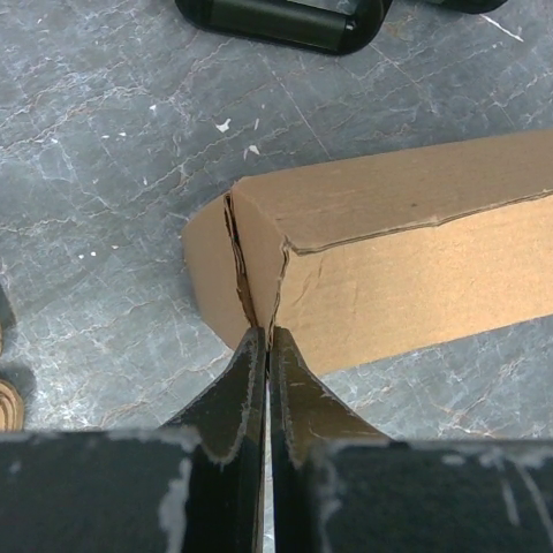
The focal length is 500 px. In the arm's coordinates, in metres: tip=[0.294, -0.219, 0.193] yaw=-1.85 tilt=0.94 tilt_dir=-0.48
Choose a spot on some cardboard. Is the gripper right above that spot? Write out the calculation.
Cardboard: at (411, 248)
Where the gripper would land: (199, 314)
Offset right in the image ≈ 0.042 m
Offset up in the image ≈ 0.028 m
Image right, in the arm's axes = (cos(yaw), sin(yaw)) = (cos(-1.85), sin(-1.85)) = (-0.276, -0.961)
Image up, in the arm's axes = (-sin(yaw), cos(yaw)) = (0.961, -0.276)
Move = offset right · image right + offset up · image up = 0.042 · (-0.276, -0.961) + 0.028 · (0.961, -0.276) = (0.015, -0.048) m
New position = tip + move = (0.294, -0.219) + (0.015, -0.048) = (0.309, -0.267) m
Length of the move = √(0.015² + (-0.048)²) = 0.050 m
Lined up (within 0.02 m)? 0.050 ≥ 0.02, so no
